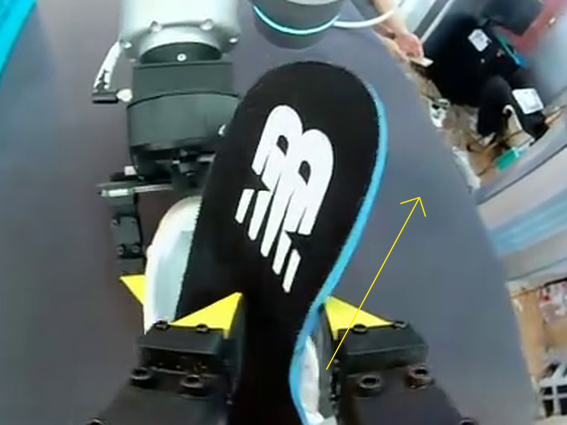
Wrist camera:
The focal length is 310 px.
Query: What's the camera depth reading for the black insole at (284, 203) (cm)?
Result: Roughly 10.5 centimeters from the viewpoint.
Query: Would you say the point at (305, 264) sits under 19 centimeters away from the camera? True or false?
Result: True
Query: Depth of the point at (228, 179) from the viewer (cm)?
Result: Approximately 13.5 centimeters.
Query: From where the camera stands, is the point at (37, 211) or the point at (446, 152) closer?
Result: The point at (37, 211), I think.
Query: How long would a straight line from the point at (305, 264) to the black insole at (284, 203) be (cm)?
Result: Roughly 2.2 centimeters in a straight line.
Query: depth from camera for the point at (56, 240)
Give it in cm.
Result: Its depth is about 22.8 centimeters.
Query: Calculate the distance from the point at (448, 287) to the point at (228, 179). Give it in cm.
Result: ~31.5 centimeters
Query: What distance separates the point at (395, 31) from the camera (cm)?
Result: That's 104.1 centimeters.
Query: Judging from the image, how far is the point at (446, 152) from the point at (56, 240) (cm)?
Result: My estimate is 51.5 centimeters.
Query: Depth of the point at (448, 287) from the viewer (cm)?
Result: Roughly 32.9 centimeters from the viewpoint.
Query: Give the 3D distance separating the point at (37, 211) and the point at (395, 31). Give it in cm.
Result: Best guess: 130.2 centimeters.
